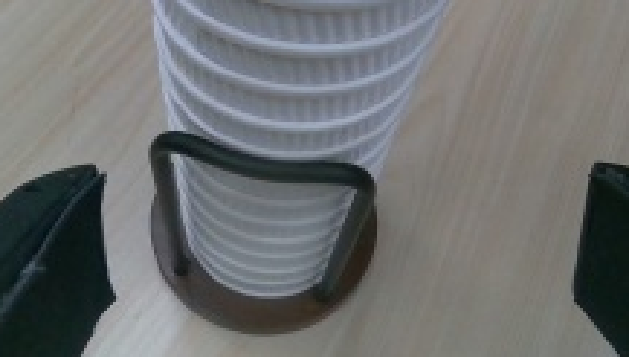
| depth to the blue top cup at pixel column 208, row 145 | Not found |
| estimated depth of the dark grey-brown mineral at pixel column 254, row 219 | Not found |
| holder position in the image | column 262, row 248 |
